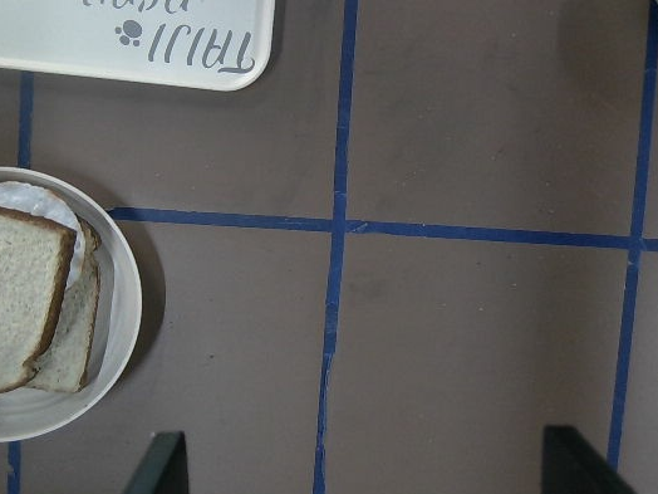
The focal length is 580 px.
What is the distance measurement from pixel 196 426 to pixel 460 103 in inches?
12.96

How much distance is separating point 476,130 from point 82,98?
0.999 ft

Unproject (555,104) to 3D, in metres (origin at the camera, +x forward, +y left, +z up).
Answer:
(0.455, -0.176, 0.111)

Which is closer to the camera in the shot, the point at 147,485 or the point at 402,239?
the point at 147,485

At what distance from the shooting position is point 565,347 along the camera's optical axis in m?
0.475

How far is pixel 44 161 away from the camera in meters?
0.445

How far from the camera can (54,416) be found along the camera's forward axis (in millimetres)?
452

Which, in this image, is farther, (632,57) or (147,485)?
(632,57)

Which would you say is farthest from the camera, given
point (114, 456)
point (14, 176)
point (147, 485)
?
point (114, 456)

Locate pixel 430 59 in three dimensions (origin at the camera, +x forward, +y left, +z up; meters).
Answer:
(0.448, -0.078, 0.144)

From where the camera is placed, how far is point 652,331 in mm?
477

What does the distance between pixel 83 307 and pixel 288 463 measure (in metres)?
0.203

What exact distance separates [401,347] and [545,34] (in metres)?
0.268

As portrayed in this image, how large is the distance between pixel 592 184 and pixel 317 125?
22.1 cm

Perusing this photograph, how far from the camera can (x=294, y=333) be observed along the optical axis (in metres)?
0.465

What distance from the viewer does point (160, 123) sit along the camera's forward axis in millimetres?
444

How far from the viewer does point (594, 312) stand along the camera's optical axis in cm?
47.3

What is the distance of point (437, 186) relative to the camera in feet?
1.503

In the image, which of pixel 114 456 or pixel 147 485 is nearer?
pixel 147 485

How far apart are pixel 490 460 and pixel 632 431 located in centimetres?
11.9

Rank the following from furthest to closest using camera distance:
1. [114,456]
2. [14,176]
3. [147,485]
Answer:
[114,456] → [14,176] → [147,485]

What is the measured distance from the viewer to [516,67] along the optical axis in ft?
1.481

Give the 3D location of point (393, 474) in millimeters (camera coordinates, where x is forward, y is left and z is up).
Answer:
(480, -52, -184)
